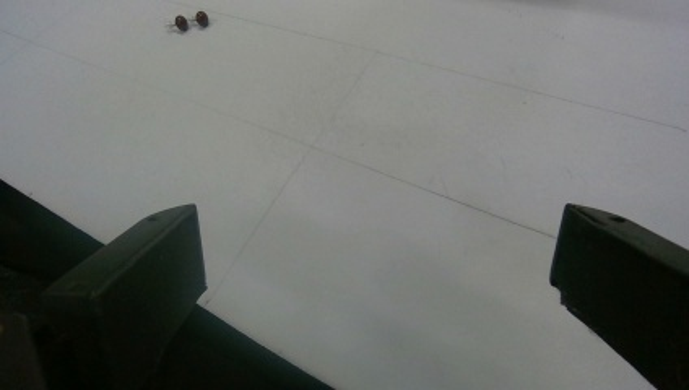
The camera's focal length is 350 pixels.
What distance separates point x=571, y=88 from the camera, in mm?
219 mm
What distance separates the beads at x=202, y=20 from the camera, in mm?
293 mm
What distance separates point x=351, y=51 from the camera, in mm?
260 mm
